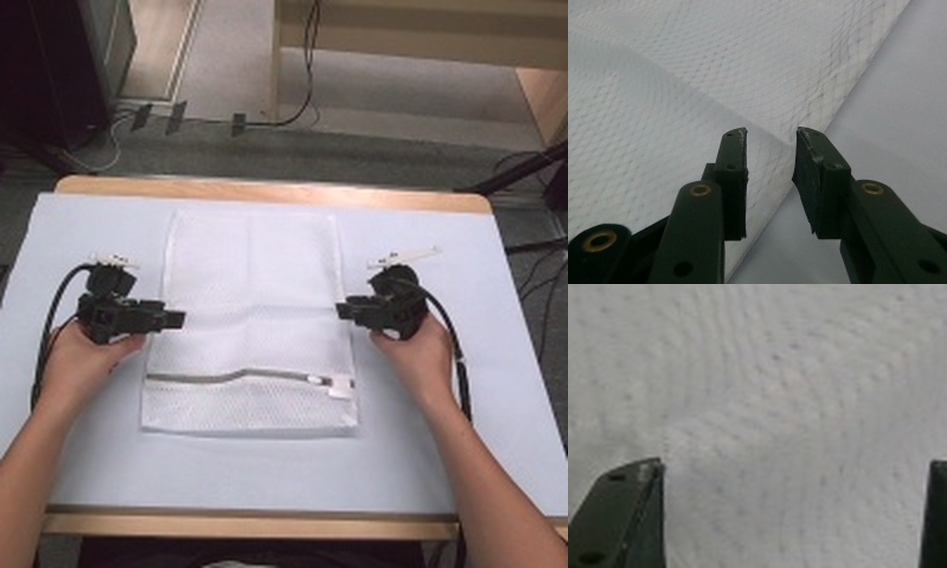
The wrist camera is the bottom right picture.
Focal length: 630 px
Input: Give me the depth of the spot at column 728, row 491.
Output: Approximately 5.3 in.
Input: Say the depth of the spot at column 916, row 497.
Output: Approximately 6.6 in.
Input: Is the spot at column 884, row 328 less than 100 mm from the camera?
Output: nope
